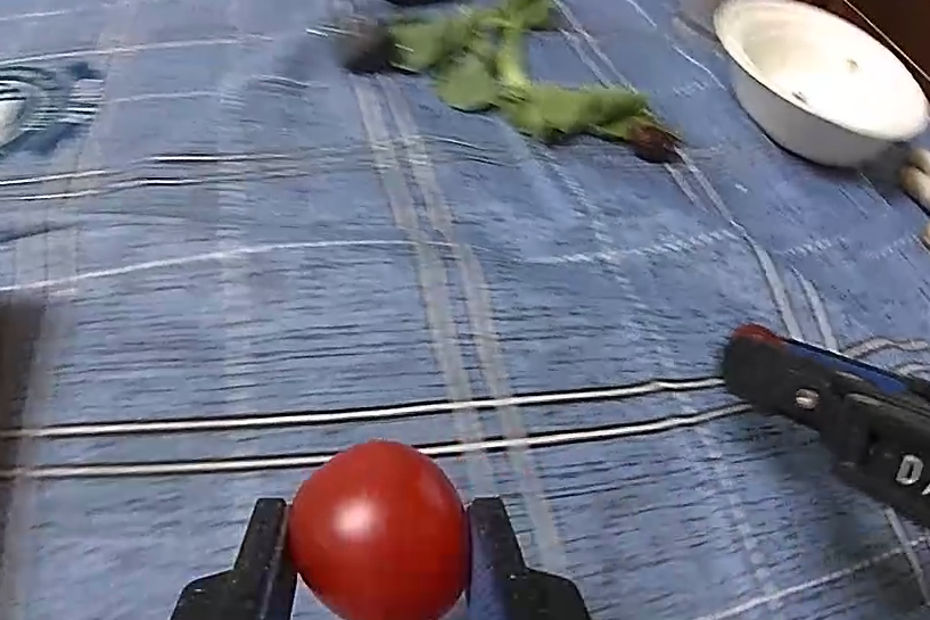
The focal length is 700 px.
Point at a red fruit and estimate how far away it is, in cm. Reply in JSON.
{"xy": [373, 522], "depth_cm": 10.6}
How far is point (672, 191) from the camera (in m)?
0.323
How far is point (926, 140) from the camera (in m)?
0.398
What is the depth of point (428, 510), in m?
0.108
